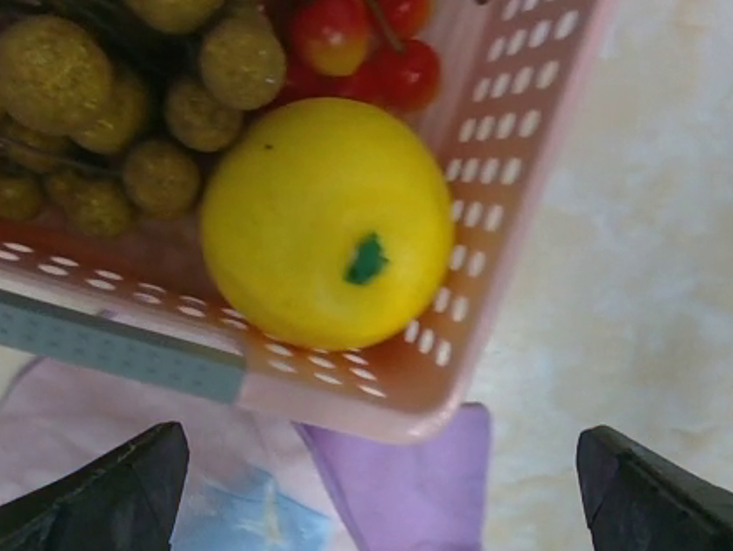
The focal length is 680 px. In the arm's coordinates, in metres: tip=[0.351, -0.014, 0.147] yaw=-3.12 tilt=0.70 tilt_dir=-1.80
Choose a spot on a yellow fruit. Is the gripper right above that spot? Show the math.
Yellow fruit: at (325, 212)
Spot straight below the gripper: (347, 388)
Gap right in the picture ≈ -0.005 m
Gap up in the picture ≈ 0.051 m
Picture right, in the arm's axes = (cos(yaw), sin(yaw)) = (cos(-3.12), sin(-3.12)) = (-1.000, -0.022)
Picture up, in the arm's axes = (-sin(yaw), cos(yaw)) = (0.022, -1.000)
Move = gap right × picture right + gap up × picture up = -0.005 × (-1.000, -0.022) + 0.051 × (0.022, -1.000) = (0.006, -0.051) m
Target = tip + move = (0.351, -0.014) + (0.006, -0.051) = (0.357, -0.065) m
Length of the move = √(0.006² + (-0.051)²) = 0.051 m
Lined up (within 0.02 m)? 0.051 ≥ 0.02, so no
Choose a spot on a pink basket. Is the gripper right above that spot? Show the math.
Pink basket: at (518, 53)
Spot straight below the gripper: (347, 388)
Gap right in the picture ≈ 0.064 m
Gap up in the picture ≈ 0.104 m
Picture right, in the arm's axes = (cos(yaw), sin(yaw)) = (cos(-3.12), sin(-3.12)) = (-1.000, -0.022)
Picture up, in the arm's axes = (-sin(yaw), cos(yaw)) = (0.022, -1.000)
Move = gap right × picture right + gap up × picture up = 0.064 × (-1.000, -0.022) + 0.104 × (0.022, -1.000) = (-0.062, -0.105) m
Target = tip + move = (0.351, -0.014) + (-0.062, -0.105) = (0.289, -0.119) m
Length of the move = √((-0.062)² + (-0.105)²) = 0.122 m
Lined up (within 0.02 m)? 0.122 ≥ 0.02, so no
